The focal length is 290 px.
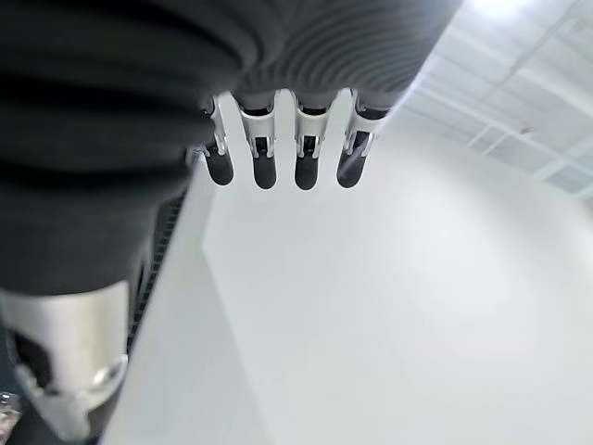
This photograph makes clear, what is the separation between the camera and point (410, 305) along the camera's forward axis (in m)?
0.729

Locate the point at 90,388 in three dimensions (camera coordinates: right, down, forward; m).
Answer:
(-0.046, 0.037, 0.070)

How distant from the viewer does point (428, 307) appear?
0.748m

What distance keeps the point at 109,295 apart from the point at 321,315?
1.964 feet

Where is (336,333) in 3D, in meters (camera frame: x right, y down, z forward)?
(0.116, 0.206, 0.624)

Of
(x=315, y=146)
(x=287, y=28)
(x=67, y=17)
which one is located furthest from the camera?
(x=315, y=146)

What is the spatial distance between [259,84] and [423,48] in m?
0.046

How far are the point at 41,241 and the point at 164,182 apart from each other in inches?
0.95

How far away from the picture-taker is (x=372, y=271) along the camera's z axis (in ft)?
2.421

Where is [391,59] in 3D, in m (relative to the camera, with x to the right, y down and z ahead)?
(0.029, -0.048, 0.079)

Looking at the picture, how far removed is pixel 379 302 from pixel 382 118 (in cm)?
61.6

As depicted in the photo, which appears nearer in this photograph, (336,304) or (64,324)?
(64,324)

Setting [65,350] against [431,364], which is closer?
[65,350]

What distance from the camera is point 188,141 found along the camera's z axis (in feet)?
0.203

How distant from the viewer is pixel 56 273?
0.058 meters

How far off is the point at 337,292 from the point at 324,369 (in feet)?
0.555

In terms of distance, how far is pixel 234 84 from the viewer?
0.064 metres

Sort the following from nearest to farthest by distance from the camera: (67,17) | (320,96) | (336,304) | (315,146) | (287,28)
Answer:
(67,17) < (287,28) < (320,96) < (315,146) < (336,304)

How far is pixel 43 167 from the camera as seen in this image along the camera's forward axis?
0.049 metres

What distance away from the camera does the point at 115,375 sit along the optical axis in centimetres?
7.6

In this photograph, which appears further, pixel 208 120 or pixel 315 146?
pixel 315 146

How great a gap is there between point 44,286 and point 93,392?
3.1 centimetres

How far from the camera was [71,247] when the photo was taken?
0.185 ft
